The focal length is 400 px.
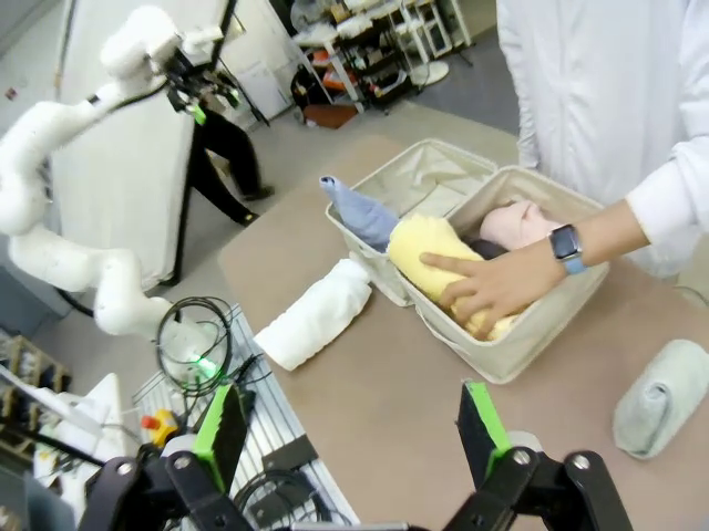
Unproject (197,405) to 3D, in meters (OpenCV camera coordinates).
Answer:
(-0.406, 0.340, 0.945)

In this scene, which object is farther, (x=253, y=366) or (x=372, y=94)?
(x=372, y=94)

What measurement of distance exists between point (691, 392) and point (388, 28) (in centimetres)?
332.2

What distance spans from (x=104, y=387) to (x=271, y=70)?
3.749m

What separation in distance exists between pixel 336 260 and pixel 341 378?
0.288 meters

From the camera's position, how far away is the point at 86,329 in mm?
3243

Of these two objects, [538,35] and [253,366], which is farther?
[253,366]

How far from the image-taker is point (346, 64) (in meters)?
2.955

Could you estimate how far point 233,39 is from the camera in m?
3.552

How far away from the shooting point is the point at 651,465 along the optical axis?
14.94 inches

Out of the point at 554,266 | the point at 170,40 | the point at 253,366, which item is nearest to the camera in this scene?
the point at 554,266

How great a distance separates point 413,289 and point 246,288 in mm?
522

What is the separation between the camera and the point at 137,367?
248.6cm

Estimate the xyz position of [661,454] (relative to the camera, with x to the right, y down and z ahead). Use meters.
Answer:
(0.405, 0.239, 0.380)

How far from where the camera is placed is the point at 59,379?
2.751 m

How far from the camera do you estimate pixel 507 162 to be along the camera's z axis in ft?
6.991

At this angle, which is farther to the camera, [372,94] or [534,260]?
[372,94]

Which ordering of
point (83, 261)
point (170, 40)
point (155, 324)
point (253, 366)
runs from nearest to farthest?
point (170, 40) < point (83, 261) < point (155, 324) < point (253, 366)

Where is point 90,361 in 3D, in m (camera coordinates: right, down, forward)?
(-2.260, 0.749, 2.857)

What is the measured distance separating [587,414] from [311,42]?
3.250 metres

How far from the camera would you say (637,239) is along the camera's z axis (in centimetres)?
38.5

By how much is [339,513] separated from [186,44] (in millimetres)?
930

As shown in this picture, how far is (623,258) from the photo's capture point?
574mm
